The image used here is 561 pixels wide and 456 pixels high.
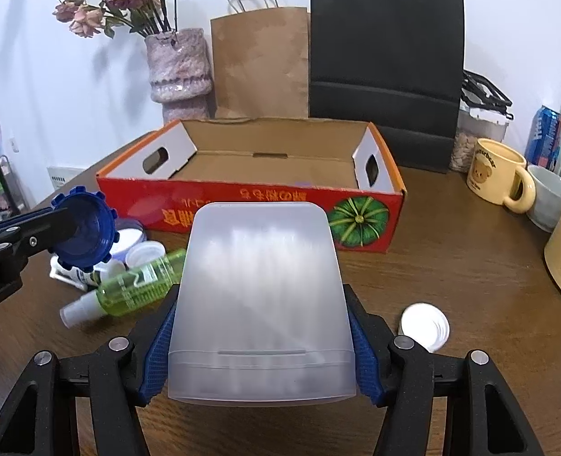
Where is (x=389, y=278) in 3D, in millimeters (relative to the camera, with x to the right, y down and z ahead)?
(100, 46, 239)

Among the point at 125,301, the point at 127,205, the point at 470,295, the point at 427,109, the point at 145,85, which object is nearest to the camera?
the point at 125,301

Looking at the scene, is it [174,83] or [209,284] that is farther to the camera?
[174,83]

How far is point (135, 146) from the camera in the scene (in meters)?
0.329

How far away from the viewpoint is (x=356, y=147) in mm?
420

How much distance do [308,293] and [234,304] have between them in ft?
0.085

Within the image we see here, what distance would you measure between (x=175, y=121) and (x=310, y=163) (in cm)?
23.7

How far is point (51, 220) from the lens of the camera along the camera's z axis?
115 millimetres

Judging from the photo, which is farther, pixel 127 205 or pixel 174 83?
pixel 174 83

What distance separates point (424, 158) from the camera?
0.412 meters

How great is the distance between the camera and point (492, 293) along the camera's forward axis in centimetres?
21.1

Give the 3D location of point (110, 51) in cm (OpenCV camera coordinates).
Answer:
(-45.9, -48.2, 54.3)

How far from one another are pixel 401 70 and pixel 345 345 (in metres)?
0.420

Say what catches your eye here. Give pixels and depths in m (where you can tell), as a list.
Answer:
- frosted tub [263, 306]: 0.091 m
- desk [470, 269]: 0.239 m
- box [265, 201]

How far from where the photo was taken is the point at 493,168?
0.315 metres

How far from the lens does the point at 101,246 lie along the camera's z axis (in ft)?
0.504

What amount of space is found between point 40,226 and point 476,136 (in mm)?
554

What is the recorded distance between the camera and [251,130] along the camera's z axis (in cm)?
43.2
